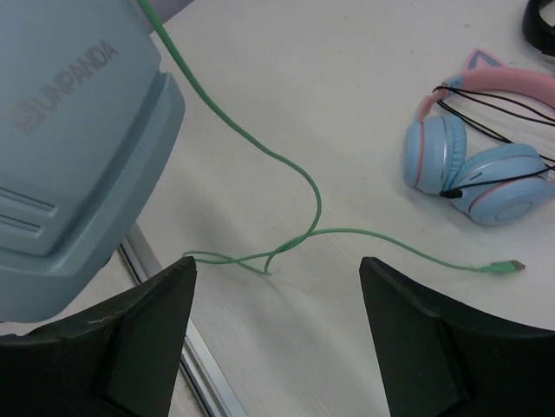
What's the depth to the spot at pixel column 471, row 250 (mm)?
That's 348 mm.
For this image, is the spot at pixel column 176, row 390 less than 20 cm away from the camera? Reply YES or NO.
NO
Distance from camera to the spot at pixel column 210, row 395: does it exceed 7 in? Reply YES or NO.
YES
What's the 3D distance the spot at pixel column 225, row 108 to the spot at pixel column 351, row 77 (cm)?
My estimate is 19 cm.
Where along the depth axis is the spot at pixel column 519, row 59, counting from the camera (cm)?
I'd estimate 42 cm.
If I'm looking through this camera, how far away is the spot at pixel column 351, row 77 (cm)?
Approximately 48 cm.
